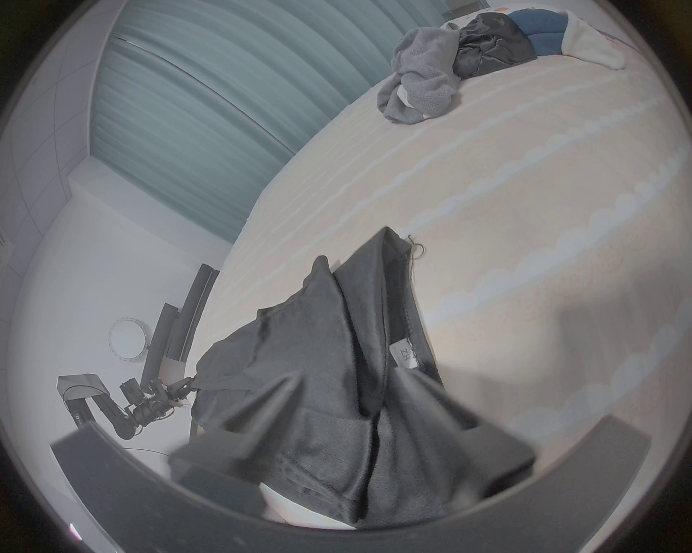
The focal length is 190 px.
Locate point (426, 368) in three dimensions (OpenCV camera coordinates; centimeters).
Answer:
(4.7, 5.3, 9.7)

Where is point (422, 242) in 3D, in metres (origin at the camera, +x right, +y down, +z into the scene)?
(0.060, -0.027, 0.139)

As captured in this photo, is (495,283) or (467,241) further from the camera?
(467,241)

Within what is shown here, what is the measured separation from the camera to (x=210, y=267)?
2.061m

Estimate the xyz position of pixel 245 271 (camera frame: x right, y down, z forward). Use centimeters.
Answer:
(-27.8, -1.5, 48.0)

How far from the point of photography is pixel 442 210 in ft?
0.452

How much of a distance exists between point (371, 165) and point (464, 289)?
0.763 feet

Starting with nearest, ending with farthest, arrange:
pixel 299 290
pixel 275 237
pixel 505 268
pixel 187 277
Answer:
1. pixel 505 268
2. pixel 299 290
3. pixel 275 237
4. pixel 187 277

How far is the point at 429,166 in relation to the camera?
169 mm

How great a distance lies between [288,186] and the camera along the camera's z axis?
61.9 centimetres

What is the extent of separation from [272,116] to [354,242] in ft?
5.106

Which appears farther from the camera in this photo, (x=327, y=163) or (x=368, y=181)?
(x=327, y=163)

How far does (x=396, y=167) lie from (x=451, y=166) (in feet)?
0.250

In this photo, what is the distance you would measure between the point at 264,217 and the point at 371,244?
0.621 m

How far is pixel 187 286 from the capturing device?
6.183ft

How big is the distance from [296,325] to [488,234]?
19.3 cm

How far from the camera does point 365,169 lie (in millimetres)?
257

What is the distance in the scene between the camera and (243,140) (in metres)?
1.221

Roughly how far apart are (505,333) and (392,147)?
273mm

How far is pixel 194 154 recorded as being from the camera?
1270mm

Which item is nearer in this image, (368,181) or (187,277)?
(368,181)

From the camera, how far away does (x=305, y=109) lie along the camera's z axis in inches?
40.79

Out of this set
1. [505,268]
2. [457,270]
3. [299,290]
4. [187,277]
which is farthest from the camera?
[187,277]
